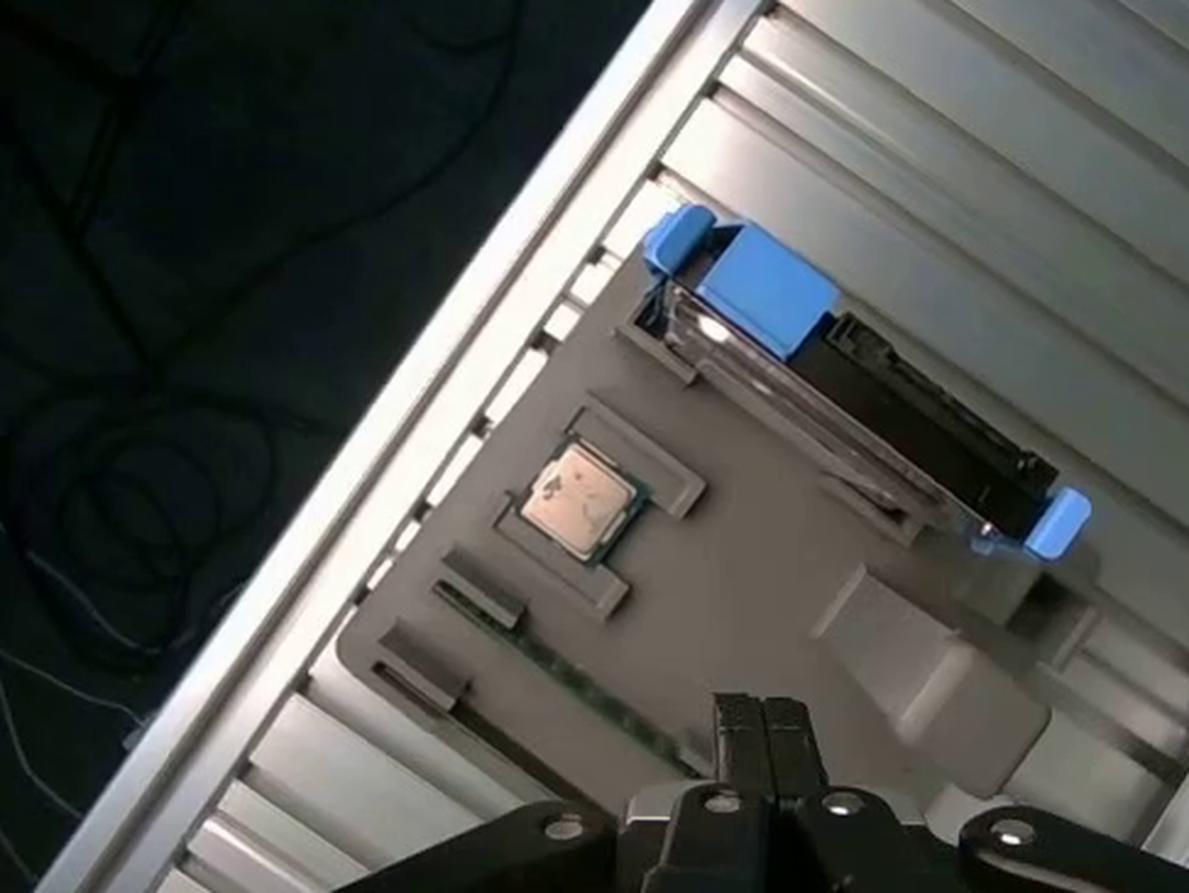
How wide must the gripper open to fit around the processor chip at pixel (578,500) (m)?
about 0.035 meters

